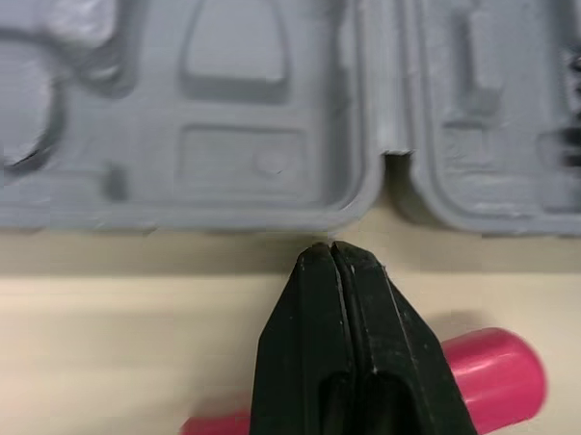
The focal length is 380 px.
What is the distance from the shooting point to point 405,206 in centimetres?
10.0

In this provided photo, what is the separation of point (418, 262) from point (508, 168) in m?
0.038

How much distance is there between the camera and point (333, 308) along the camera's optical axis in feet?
0.221

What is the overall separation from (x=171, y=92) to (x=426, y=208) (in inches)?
2.69

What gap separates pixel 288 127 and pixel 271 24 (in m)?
0.028

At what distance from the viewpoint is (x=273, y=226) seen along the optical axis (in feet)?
0.258

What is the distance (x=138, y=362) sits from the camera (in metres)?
0.090

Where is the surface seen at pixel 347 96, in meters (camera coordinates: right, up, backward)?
(0.014, 0.030, -0.093)

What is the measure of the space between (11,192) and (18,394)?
4.6cm

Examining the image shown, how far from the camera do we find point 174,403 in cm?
8.9

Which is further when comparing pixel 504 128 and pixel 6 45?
pixel 504 128

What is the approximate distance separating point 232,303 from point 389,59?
0.073 m

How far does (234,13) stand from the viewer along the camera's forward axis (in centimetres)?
9.8

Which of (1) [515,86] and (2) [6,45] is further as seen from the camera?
(1) [515,86]

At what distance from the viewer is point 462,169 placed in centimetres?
10.1

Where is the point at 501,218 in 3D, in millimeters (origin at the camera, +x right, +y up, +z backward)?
(51, 0, -89)

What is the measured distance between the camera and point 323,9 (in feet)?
0.330

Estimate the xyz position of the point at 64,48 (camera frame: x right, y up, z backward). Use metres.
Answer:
(-0.053, 0.040, -0.088)

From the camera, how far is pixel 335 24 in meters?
0.099

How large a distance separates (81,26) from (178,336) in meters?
0.078

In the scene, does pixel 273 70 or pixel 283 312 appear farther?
pixel 273 70
